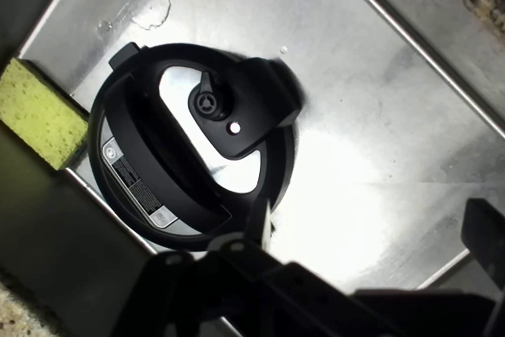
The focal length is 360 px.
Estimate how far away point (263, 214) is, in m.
0.141
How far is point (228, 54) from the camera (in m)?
0.385
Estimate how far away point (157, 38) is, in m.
0.397
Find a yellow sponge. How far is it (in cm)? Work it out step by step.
Position in the image: (40, 114)
Edge pixels: (0, 76), (81, 150)
Span in pixels = √((81 − 0)² + (150 − 76)²) = 110 px
Physical span ≈ 12.2 cm
Depth = focal length × physical span / span in pixels = 360 × 12.2 / 110 = 39.9 cm
